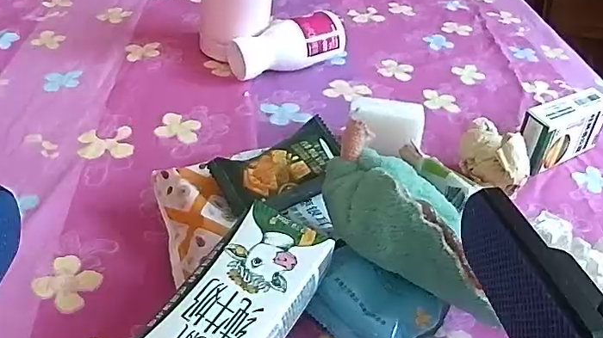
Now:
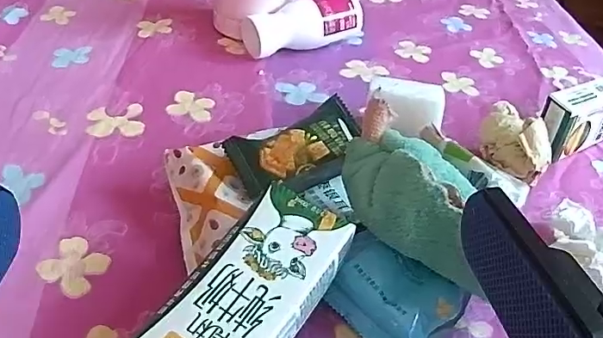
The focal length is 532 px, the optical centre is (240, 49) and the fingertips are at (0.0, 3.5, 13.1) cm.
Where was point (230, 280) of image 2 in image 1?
[215, 294]
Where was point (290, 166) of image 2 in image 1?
[272, 185]
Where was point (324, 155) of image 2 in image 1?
[305, 174]
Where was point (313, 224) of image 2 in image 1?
[293, 241]
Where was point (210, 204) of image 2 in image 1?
[196, 222]
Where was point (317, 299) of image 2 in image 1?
[299, 311]
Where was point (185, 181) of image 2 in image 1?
[172, 200]
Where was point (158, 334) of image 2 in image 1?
out of view
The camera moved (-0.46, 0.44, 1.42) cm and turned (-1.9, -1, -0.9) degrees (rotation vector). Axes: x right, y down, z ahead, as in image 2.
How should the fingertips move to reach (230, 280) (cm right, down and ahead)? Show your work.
In image 1: (215, 294)
Lens distortion: too large to triangulate
Depth ≈ 21.4 cm
Right of the camera ≈ -0.5 cm
Down from the camera ≈ 10.0 cm
From the fingertips = (right, down, depth) - fingertips = (-0.5, 10.0, 21.4) - (0.0, 3.5, 13.1) = (-0.5, 6.5, 8.3) cm
Between the fingers? no
